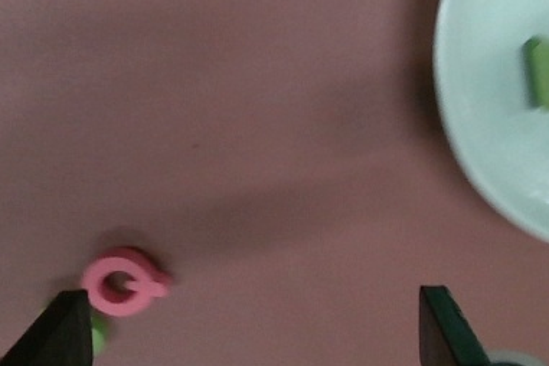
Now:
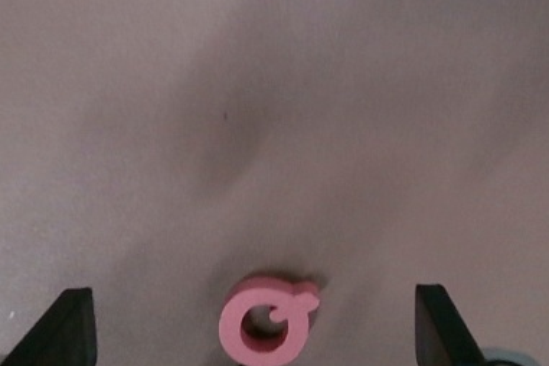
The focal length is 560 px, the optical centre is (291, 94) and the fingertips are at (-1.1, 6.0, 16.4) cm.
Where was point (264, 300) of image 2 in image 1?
[130, 271]
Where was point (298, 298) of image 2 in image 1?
[154, 284]
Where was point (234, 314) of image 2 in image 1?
[105, 267]
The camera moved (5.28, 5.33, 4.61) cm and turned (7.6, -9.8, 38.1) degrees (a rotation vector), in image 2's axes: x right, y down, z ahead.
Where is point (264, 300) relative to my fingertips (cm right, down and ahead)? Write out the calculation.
Same point in image 1: (130, 271)
Lens distortion: small
With the camera's turn undone = (130, 271) rotated by (-7.6, 9.8, -38.1) degrees = (389, 383)
Disparity in x = 389 − 264 = 125 px
Pixels from centre = 389 − 291 = 98 px
Depth = (focal length × move right − pixels from centre × move ahead) / disparity = (560 × 5.28 − 98 × 4.61) / 125 = (2956.8 − 451.78) / 125 = 2505.02 / 125 = 20.0 cm
Right of the camera = (x − centre x) × depth / focal length = (264 − 291) × 20.0 / 560 = -1.0 cm
Down from the camera = (y − centre y) × depth / focal length = (300 − 94) × 20.0 / 560 = 7.4 cm
From the fingertips = (right, down, depth) − fingertips = (-1.0, 7.4, 20.0) − (-1.1, 6.0, 16.4) = (0.1, 1.4, 3.6) cm
If I closed now, would that point be between the fingertips? no
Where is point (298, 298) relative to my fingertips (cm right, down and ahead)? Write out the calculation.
Same point in image 1: (154, 284)
Lens distortion: small
With the camera's turn undone = (154, 284) rotated by (-7.6, 9.8, -38.1) degrees = (418, 381)
Disparity in x = 418 − 298 = 120 px
Pixels from centre = 418 − 291 = 127 px
Depth = (focal length × move right − pixels from centre × move ahead) / disparity = (560 × 5.28 − 127 × 4.61) / 120 = (2956.8 − 585.47) / 120 = 2371.33 / 120 = 19.8 cm
Right of the camera = (x − centre x) × depth / focal length = (298 − 291) × 19.8 / 560 = 0.2 cm
Down from the camera = (y − centre y) × depth / focal length = (298 − 94) × 19.8 / 560 = 7.2 cm
From the fingertips = (right, down, depth) − fingertips = (0.2, 7.2, 19.8) − (-1.1, 6.0, 16.4) = (1.3, 1.2, 3.4) cm
If I closed now, would that point be between the fingertips? no
